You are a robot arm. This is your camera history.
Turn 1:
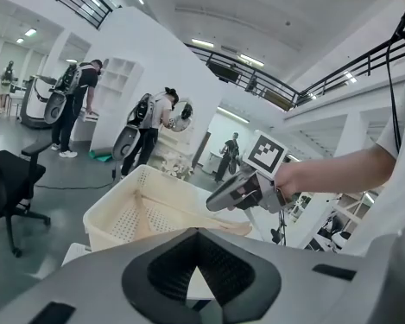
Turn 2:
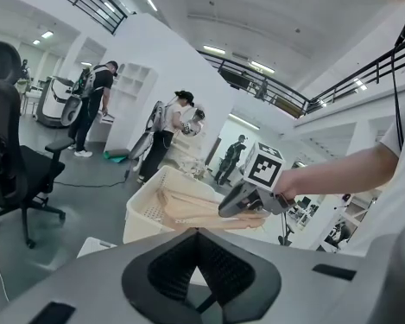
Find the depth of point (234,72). 12.1 feet
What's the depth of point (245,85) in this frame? 12.2 feet
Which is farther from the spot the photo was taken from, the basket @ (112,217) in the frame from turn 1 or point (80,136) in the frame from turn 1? point (80,136) in the frame from turn 1
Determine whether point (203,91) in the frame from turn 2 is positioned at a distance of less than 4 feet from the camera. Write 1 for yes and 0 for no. 0
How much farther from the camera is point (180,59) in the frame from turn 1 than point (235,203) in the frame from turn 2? 5.8 feet
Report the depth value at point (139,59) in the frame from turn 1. 6.9 feet
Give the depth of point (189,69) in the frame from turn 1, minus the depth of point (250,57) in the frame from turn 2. -10.3 feet
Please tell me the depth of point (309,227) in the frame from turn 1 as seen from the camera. 4.2 feet
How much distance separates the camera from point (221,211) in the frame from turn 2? 1.0 feet
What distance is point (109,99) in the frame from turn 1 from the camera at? 7.0 feet
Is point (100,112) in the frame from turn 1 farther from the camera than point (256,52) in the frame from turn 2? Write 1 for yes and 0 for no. 0
